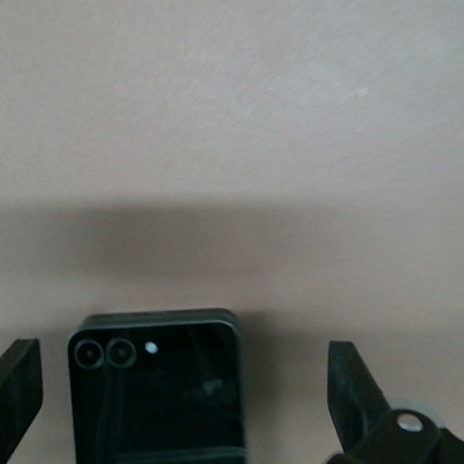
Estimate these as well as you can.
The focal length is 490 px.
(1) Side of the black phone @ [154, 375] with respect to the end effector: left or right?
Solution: Left.
